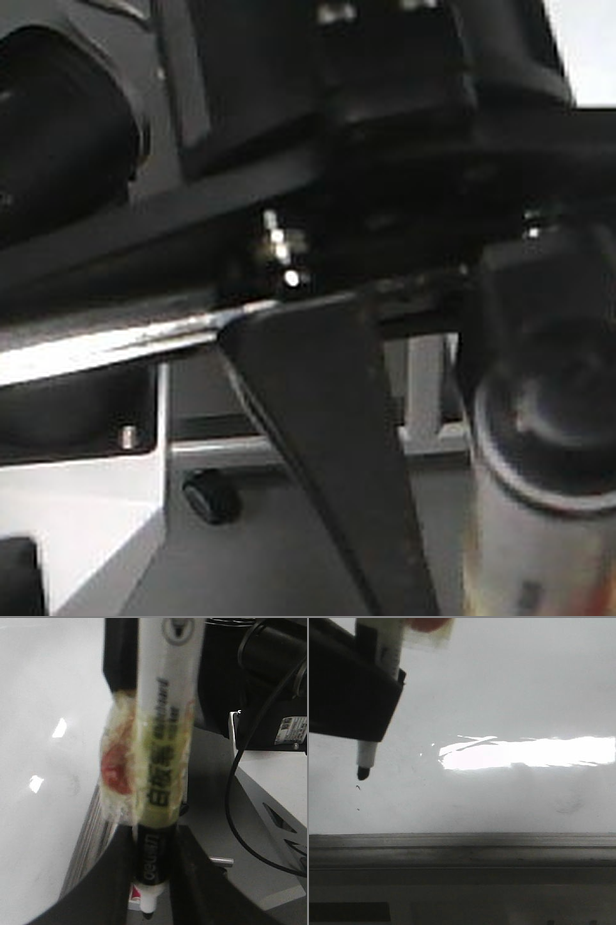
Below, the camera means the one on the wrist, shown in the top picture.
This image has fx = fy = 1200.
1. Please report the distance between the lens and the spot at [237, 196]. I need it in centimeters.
18.1 cm
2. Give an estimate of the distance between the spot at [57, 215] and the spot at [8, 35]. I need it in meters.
0.063 m
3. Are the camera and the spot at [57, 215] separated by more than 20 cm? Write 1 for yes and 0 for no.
1
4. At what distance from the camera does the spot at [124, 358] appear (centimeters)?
20.1 cm
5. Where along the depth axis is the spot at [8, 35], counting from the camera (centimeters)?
41.2 cm
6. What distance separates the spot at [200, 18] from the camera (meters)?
0.192 m
